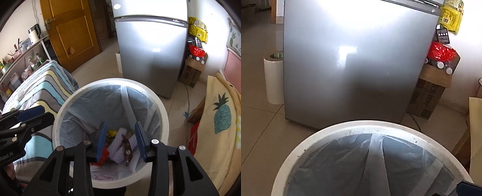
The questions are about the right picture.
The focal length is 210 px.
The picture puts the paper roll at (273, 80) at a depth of 93 centimetres.
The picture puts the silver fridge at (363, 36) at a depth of 63 centimetres.
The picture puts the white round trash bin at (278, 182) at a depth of 18 centimetres.
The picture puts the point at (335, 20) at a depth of 62 centimetres.
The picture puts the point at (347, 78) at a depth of 72 centimetres.
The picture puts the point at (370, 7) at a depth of 58 centimetres.
